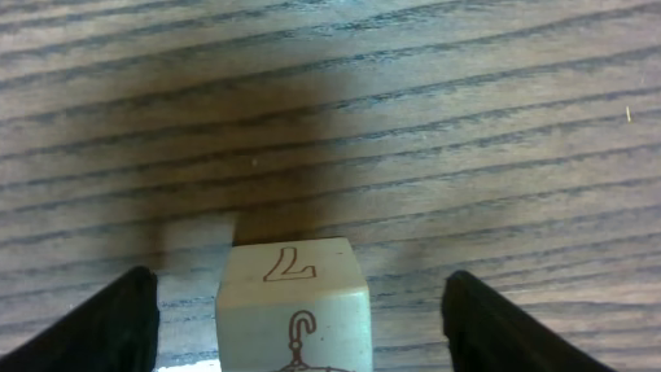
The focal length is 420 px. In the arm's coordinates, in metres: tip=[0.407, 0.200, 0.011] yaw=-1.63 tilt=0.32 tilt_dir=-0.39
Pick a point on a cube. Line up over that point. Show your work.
Cube: at (293, 296)
Spot straight below the gripper: (310, 292)
Gap right in the image ≈ -0.005 m
Gap up in the image ≈ 0.006 m
Image right, in the arm's axes = (cos(yaw), sin(yaw)) = (cos(-1.63), sin(-1.63)) = (-0.059, -0.998)
Image up, in the arm's axes = (-sin(yaw), cos(yaw)) = (0.998, -0.059)
Move = gap right × image right + gap up × image up = -0.005 × (-0.059, -0.998) + 0.006 × (0.998, -0.059) = (0.006, 0.005) m
New position = tip + move = (0.407, 0.200) + (0.006, 0.005) = (0.413, 0.205) m
Length of the move = √(0.006² + 0.005²) = 0.008 m
Lined up to begin with (within 0.02 m)? 0.008 < 0.02, so yes
